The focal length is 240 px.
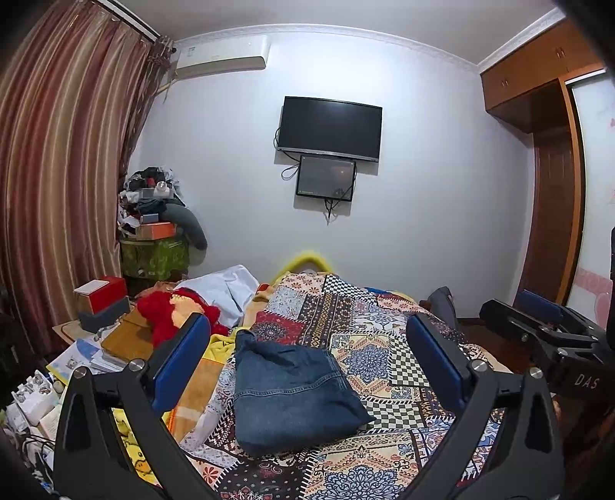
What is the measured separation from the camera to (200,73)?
152.1 cm

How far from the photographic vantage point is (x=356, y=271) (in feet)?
5.932

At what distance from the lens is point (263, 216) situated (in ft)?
5.769

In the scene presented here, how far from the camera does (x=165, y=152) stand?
1682 millimetres

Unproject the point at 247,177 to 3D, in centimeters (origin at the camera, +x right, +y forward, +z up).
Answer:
(-46.4, 170.4, 53.3)

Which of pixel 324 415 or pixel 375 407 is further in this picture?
pixel 375 407

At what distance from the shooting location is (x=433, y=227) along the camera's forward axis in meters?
1.702

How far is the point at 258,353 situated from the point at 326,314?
1.271 ft

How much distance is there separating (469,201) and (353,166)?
1063mm

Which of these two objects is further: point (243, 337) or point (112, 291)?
point (112, 291)

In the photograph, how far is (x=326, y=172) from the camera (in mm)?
1599

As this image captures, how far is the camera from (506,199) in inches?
62.98

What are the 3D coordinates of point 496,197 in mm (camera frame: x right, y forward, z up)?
(1694, 1607, 457)

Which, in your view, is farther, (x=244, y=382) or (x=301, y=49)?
(x=301, y=49)

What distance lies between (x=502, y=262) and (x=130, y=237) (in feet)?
10.330

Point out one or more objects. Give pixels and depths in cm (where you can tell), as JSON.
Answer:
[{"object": "white cloth", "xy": [227, 289], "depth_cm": 104.5}, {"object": "TV", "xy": [331, 129], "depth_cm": 154.4}, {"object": "wooden wardrobe", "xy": [550, 192]}, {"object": "patchwork bedspread", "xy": [384, 346], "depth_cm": 59.2}]

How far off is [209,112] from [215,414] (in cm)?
202.1

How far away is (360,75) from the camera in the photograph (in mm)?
1491
